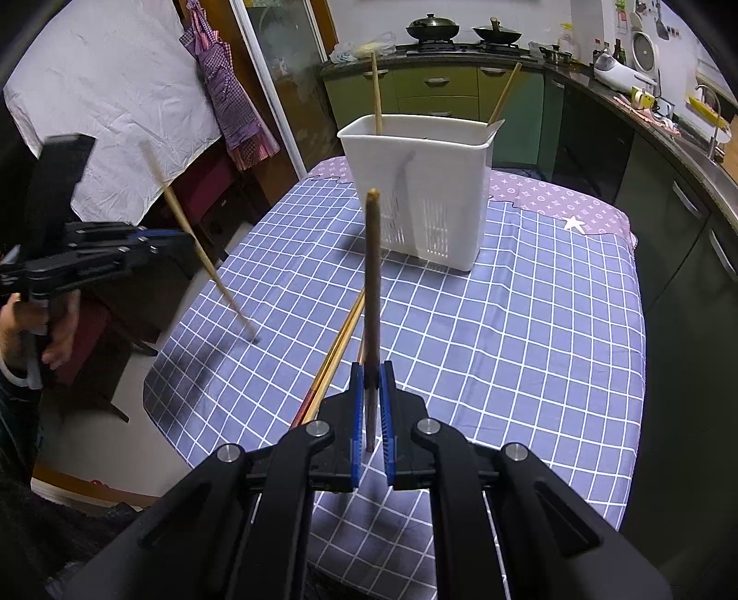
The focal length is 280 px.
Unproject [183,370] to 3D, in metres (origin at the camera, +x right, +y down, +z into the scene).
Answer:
(-0.244, 0.087, 0.316)

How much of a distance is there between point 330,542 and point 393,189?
0.335m

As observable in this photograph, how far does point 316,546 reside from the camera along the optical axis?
180 millimetres

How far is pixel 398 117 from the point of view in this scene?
248 millimetres

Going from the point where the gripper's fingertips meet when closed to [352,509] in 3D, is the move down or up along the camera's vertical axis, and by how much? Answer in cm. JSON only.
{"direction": "down", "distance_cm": 13.8}

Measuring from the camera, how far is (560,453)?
0.598ft

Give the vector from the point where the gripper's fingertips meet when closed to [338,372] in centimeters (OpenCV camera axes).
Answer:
(-2.9, 3.0, 14.7)

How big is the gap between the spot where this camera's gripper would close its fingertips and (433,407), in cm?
13.4

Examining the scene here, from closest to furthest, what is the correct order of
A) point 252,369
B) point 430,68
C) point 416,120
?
1. point 416,120
2. point 252,369
3. point 430,68

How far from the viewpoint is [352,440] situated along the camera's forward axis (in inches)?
2.99

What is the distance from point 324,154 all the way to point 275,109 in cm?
55.0

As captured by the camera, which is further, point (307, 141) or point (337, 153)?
point (337, 153)

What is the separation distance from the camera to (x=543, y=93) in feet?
3.343

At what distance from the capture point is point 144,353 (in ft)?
4.509

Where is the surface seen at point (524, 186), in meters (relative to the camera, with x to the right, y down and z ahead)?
(0.257, -0.193, 0.382)

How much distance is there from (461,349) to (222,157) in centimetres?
147.8

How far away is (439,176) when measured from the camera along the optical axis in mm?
224

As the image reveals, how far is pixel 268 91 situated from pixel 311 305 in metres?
1.091

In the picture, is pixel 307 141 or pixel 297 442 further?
pixel 307 141

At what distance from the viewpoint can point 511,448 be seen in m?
0.065

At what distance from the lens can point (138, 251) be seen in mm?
151

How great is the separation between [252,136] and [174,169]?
0.399m

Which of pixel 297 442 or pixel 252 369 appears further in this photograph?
pixel 252 369

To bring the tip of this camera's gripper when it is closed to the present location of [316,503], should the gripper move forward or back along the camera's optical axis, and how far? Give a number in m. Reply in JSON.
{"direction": "forward", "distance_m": 0.076}

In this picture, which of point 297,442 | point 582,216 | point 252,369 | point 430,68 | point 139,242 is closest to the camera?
point 297,442

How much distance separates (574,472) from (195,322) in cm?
48.9

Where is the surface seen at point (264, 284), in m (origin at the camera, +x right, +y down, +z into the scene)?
(-0.138, -0.029, 0.371)
